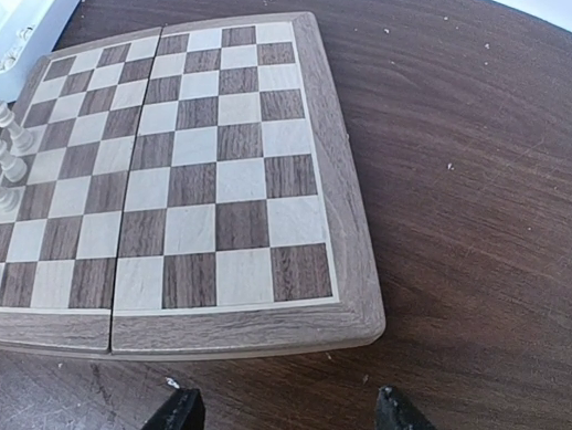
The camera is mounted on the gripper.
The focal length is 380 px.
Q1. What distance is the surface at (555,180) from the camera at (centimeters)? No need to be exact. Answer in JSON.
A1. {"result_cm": 25}

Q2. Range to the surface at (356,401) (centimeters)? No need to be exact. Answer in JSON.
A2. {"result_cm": 18}

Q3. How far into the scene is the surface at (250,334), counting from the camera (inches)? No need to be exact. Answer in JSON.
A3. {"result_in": 7}

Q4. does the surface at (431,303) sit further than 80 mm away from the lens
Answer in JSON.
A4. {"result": true}

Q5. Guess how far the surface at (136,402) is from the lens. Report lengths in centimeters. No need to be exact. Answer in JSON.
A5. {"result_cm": 18}

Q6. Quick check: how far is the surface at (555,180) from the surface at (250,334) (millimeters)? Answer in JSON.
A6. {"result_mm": 260}

